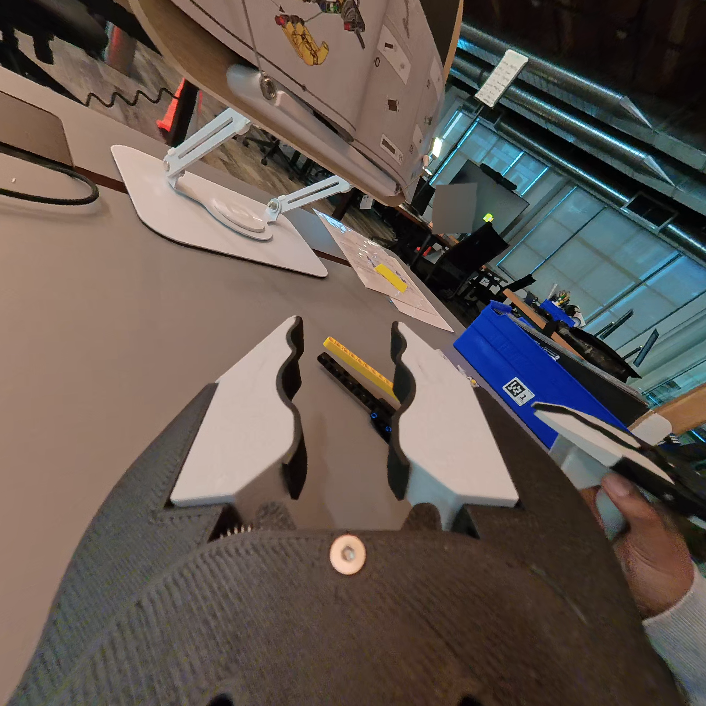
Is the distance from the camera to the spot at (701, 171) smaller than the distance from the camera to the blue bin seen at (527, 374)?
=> nope
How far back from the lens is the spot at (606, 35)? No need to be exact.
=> 11 feet
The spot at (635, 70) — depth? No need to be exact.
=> 11 feet
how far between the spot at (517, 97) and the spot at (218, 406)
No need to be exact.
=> 22 feet
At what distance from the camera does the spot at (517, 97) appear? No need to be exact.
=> 15 feet
